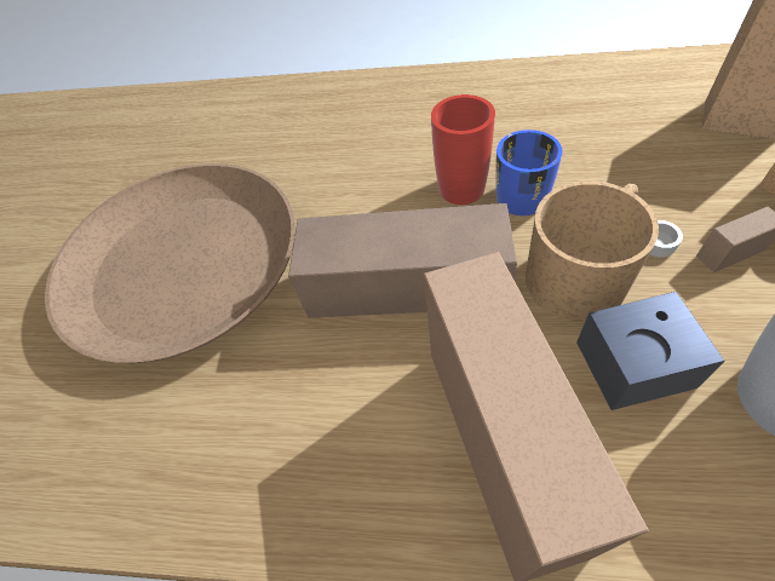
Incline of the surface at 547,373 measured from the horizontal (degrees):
0 degrees
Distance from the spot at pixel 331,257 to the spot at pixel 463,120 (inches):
7.7 in
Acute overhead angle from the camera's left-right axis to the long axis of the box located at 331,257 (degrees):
1 degree
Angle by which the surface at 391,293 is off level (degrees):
90 degrees
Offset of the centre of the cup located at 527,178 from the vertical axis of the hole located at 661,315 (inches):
7.3 in
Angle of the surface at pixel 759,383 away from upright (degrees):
9 degrees
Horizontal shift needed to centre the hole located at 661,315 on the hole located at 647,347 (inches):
1.2 in
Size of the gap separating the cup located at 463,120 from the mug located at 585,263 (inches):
3.2 in
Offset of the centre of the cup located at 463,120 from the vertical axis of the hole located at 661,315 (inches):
9.1 in
